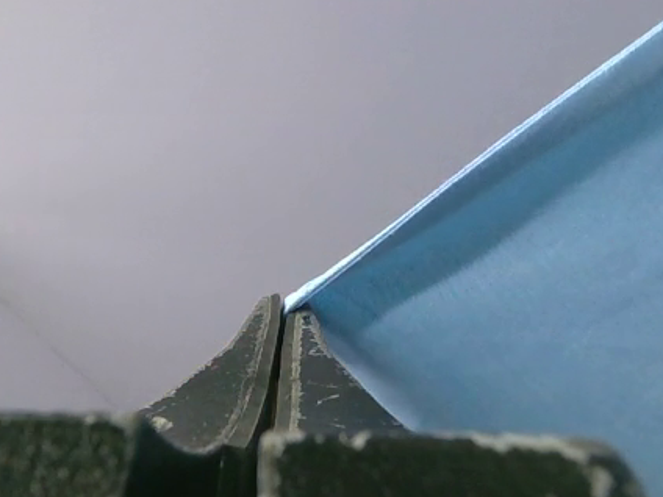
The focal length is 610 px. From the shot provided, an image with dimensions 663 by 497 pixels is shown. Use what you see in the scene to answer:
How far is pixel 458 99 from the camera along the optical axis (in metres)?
0.471

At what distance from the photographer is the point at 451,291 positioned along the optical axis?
16.2 cm

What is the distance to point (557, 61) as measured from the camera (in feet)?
1.475

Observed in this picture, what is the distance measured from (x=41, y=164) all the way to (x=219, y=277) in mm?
187

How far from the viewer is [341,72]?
472 millimetres

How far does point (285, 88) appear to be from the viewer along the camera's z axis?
0.482 meters

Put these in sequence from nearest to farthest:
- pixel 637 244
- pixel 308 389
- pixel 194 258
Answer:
pixel 308 389 → pixel 637 244 → pixel 194 258

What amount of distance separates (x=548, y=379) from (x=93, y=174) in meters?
0.464

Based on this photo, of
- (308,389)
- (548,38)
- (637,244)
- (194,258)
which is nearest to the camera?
(308,389)

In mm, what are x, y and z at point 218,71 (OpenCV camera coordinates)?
(-90, -141, 482)

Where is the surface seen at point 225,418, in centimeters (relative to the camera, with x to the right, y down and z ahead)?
(-1.4, 2.2, 7.9)

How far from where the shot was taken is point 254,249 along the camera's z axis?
54.9cm

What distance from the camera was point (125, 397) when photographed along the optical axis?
645 mm

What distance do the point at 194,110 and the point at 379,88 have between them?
151 millimetres

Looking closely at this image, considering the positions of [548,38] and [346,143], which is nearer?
[548,38]

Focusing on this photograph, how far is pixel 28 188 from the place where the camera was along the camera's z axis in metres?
0.545

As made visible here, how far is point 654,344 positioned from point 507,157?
0.066 meters

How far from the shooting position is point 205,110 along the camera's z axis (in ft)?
1.630

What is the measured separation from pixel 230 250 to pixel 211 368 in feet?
1.505

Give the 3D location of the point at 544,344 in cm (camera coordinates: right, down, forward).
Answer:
(5.8, 2.6, 16.7)

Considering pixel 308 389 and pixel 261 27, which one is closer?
pixel 308 389

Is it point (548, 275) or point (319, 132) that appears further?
point (319, 132)

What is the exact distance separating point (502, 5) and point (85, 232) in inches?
15.89
